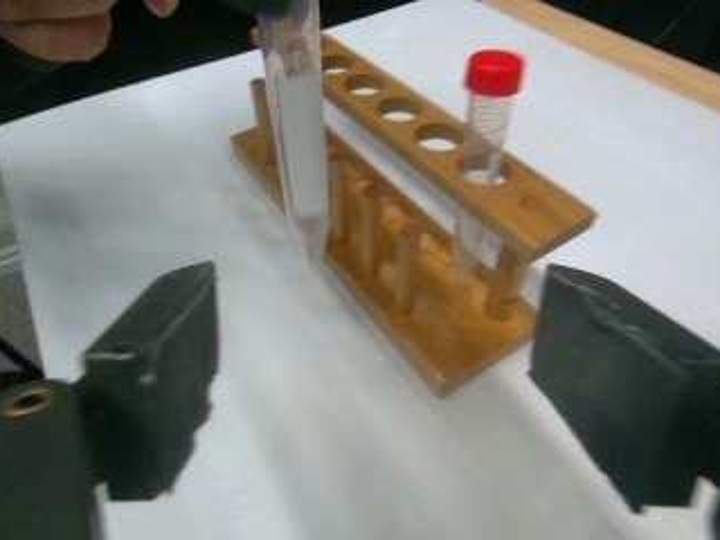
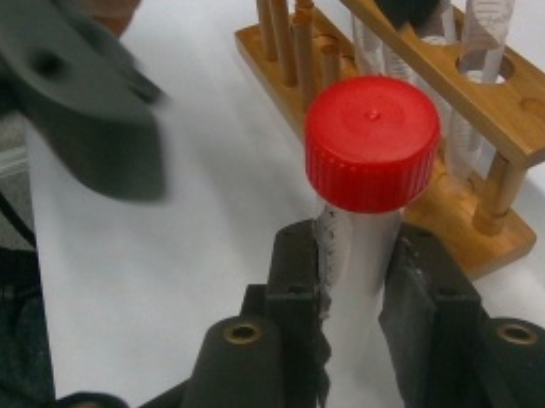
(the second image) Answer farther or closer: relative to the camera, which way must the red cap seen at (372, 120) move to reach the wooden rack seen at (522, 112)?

farther

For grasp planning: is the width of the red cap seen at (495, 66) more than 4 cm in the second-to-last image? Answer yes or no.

no

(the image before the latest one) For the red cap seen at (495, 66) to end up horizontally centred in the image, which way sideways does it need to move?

left

